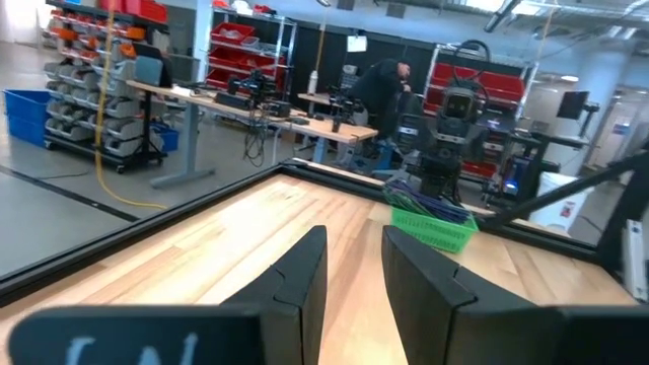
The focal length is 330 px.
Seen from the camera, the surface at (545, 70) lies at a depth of 14 feet.
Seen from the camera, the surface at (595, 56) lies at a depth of 14 feet.
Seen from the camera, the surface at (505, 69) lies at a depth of 15 feet.
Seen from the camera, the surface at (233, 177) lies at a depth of 10 feet.
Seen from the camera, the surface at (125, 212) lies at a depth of 7 feet.
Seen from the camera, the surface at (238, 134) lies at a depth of 16 feet.
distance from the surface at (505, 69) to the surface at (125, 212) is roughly 16 feet
